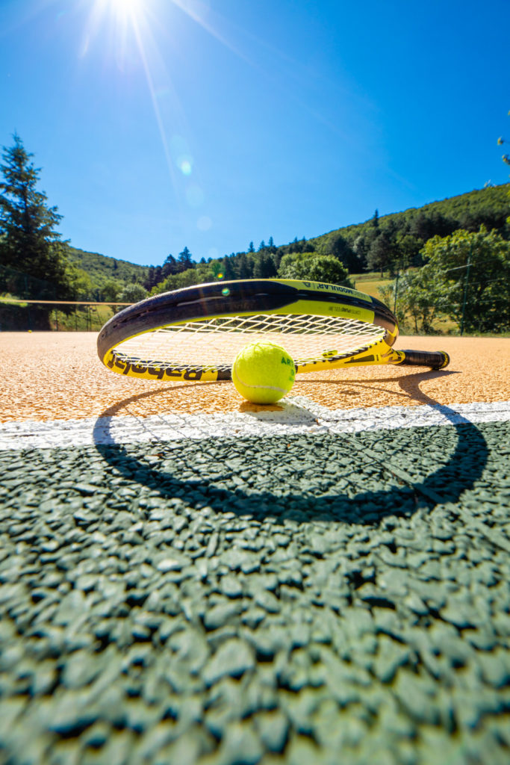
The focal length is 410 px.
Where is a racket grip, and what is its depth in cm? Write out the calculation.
Location: (425, 358)
Endpoints: (405, 357), (449, 359)
Size in the image = sqrt((449 - 405)^2 + (359 - 357)^2) = 44 px
True size ≈ 7.7 cm
Distance = focal length * true size / size in the image = 410 * 7.7 / 44 = 71.8 cm
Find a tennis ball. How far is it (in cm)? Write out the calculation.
Location: (263, 373)
Endpoints: (234, 359), (292, 385)
Size in the image = sqrt((292 - 234)^2 + (385 - 359)^2) = 64 px
True size ≈ 7.3 cm
Distance = focal length * true size / size in the image = 410 * 7.3 / 64 = 46.8 cm
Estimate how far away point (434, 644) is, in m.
0.196
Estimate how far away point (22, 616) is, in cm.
20.3
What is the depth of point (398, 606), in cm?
20.8
